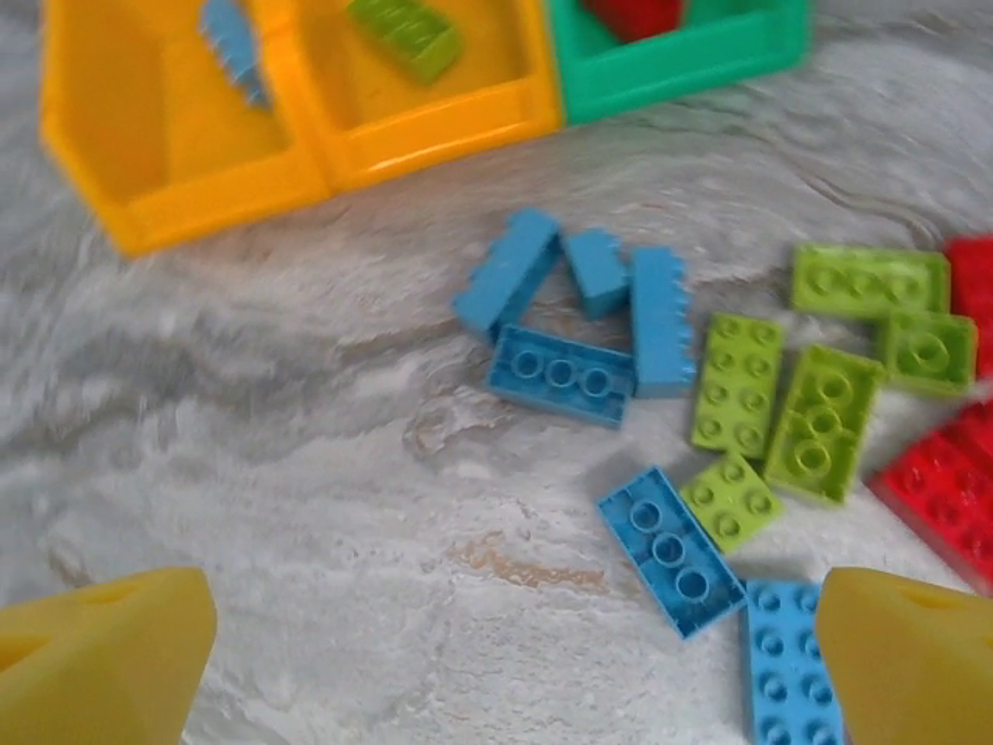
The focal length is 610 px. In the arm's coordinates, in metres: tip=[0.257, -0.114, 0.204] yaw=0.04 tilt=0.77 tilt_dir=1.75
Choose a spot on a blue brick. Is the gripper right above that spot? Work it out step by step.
Blue brick: at (680, 567)
Spot straight below the gripper: (569, 583)
Error right in the image ≈ 0.046 m
Error up in the image ≈ 0.006 m
Image right, in the arm's axes = (cos(yaw), sin(yaw)) = (cos(0.04), sin(0.04)) = (0.999, 0.040)
Image up, in the arm's axes = (-sin(yaw), cos(yaw)) = (-0.040, 0.999)
Move = error right * image right + error up * image up = 0.046 * (0.999, 0.040) + 0.006 * (-0.040, 0.999) = (0.046, 0.008) m
Goal = tip + move = (0.257, -0.114) + (0.046, 0.008) = (0.303, -0.106) m
Distance to move = sqrt(0.046^2 + 0.008^2) = 0.047 m
Lined up (within 0.02 m)? 0.047 >= 0.02, so no
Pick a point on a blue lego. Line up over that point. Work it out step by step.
Blue lego: at (543, 371)
Spot straight below the gripper: (569, 583)
Error right in the image ≈ -0.008 m
Error up in the image ≈ 0.092 m
Image right, in the arm's axes = (cos(yaw), sin(yaw)) = (cos(0.04), sin(0.04)) = (0.999, 0.040)
Image up, in the arm's axes = (-sin(yaw), cos(yaw)) = (-0.040, 0.999)
Move = error right * image right + error up * image up = -0.008 * (0.999, 0.040) + 0.092 * (-0.040, 0.999) = (-0.012, 0.092) m
Goal = tip + move = (0.257, -0.114) + (-0.012, 0.092) = (0.245, -0.022) m
Distance to move = sqrt((-0.012)^2 + 0.092^2) = 0.093 m
Already lined up (within 0.02 m)? 0.093 >= 0.02, so no
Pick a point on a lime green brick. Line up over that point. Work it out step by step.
Lime green brick: at (742, 357)
Spot straight below the gripper: (569, 583)
Error right in the image ≈ 0.082 m
Error up in the image ≈ 0.098 m
Image right, in the arm's axes = (cos(yaw), sin(yaw)) = (cos(0.04), sin(0.04)) = (0.999, 0.040)
Image up, in the arm's axes = (-sin(yaw), cos(yaw)) = (-0.040, 0.999)
Move = error right * image right + error up * image up = 0.082 * (0.999, 0.040) + 0.098 * (-0.040, 0.999) = (0.078, 0.101) m
Goal = tip + move = (0.257, -0.114) + (0.078, 0.101) = (0.335, -0.013) m
Distance to move = sqrt(0.078^2 + 0.101^2) = 0.128 m
Already lined up (within 0.02 m)? 0.128 >= 0.02, so no
